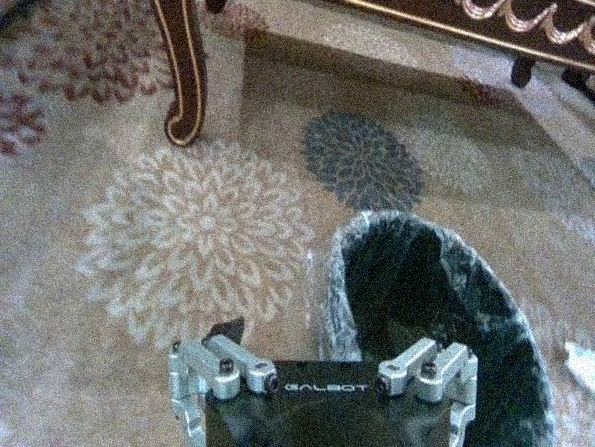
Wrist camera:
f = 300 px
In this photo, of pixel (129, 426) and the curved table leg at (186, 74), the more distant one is the curved table leg at (186, 74).
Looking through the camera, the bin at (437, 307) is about 38.3 cm away.
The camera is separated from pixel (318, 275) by 30.1 cm.
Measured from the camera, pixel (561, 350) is 64.8 cm away.
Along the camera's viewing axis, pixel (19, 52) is 77.7 cm out.
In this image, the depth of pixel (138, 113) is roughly 75.7 cm.
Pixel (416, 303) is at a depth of 39.9 cm.
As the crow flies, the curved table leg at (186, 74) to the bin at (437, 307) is 58.2 cm.
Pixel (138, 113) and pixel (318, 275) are 67.4 cm apart.
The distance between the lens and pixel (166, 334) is 48.2 cm.
